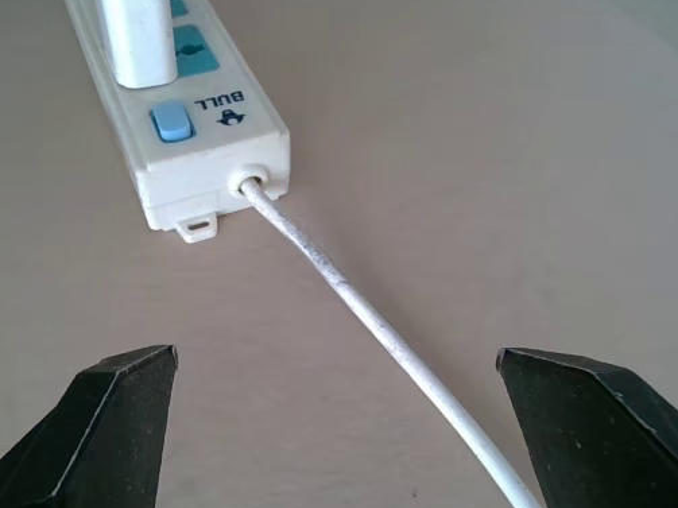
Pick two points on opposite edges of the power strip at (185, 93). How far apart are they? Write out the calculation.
Physical size ≈ 6.1 cm
Opposite edges: (112, 121), (248, 70)
Size in pixels = √((248 − 112)² + (121 − 70)²) = 145 px
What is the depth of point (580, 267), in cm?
24.1
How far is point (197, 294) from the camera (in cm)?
21.5
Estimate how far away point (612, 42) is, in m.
0.344
